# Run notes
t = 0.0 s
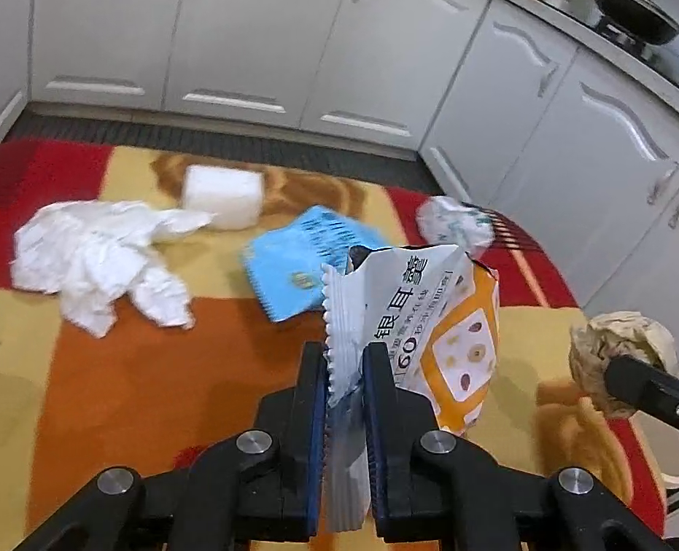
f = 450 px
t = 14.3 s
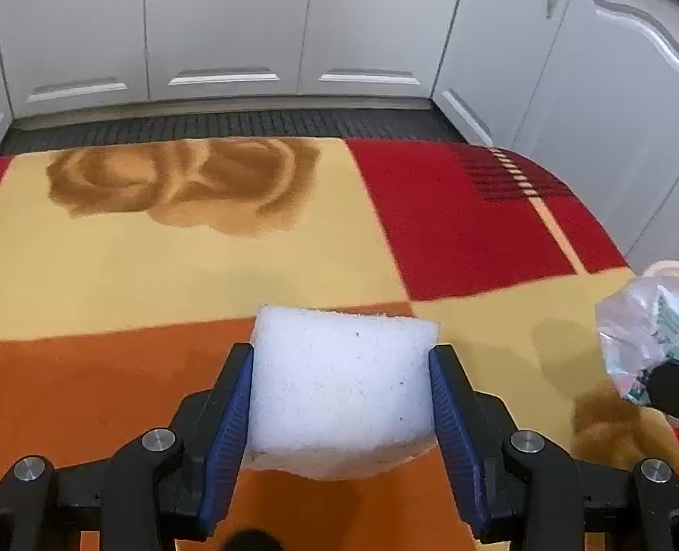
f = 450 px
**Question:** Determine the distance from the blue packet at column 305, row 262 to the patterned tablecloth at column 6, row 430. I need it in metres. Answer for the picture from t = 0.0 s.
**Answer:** 0.204

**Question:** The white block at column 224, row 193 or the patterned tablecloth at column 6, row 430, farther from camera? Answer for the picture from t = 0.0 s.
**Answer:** white block

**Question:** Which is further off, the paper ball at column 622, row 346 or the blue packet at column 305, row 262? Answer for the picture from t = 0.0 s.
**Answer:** blue packet

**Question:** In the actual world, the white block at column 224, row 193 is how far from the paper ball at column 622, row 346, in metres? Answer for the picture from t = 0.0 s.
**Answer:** 0.266

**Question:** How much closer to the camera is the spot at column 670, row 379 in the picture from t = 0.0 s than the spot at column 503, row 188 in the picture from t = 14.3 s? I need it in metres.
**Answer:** 0.173

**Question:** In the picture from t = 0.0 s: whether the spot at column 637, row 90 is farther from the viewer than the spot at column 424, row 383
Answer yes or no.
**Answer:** Yes.

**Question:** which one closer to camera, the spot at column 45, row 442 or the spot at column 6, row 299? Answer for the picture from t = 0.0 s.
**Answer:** spot at column 45, row 442

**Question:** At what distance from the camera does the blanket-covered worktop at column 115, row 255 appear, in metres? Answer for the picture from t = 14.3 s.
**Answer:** 0.224

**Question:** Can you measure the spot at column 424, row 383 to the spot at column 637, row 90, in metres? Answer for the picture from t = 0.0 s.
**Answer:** 0.960

